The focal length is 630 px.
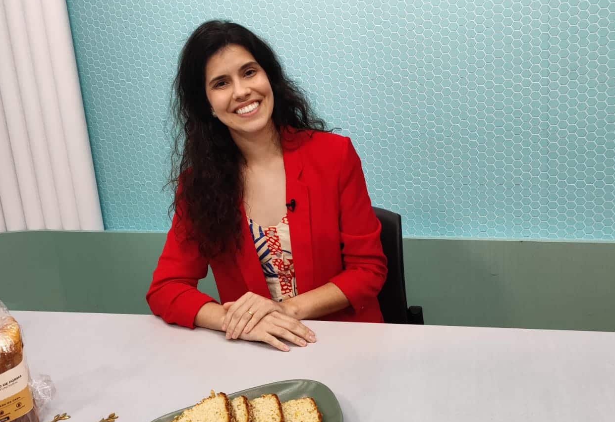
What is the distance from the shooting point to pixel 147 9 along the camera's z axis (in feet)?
8.88

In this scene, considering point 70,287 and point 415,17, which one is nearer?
point 415,17

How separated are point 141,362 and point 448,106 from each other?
158 centimetres

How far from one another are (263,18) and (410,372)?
5.77ft

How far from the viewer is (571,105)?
234 centimetres

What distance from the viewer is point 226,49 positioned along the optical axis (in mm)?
1786

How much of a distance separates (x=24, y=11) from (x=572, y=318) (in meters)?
2.60

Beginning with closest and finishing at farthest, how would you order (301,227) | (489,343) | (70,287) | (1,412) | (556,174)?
1. (1,412)
2. (489,343)
3. (301,227)
4. (556,174)
5. (70,287)

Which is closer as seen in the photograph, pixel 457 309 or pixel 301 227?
pixel 301 227

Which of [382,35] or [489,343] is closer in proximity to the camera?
[489,343]

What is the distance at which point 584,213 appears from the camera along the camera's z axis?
2.41 meters

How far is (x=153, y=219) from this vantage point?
299 cm

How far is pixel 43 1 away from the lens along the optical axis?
2.73 meters

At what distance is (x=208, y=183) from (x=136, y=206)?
1.28m

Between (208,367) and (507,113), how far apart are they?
1.59 m

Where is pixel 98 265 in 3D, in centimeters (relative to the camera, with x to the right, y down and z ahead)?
(-99, 26, 301)

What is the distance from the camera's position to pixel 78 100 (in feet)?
9.29

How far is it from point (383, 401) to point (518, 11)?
1.69 m

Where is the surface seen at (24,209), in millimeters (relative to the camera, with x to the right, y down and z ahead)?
(-1300, -7, 2941)

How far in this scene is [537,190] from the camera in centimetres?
245

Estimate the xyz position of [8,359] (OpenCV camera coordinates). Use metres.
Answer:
(-0.54, 0.27, 1.15)

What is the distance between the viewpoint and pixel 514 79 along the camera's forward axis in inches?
93.5

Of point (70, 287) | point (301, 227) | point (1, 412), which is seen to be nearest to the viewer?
point (1, 412)
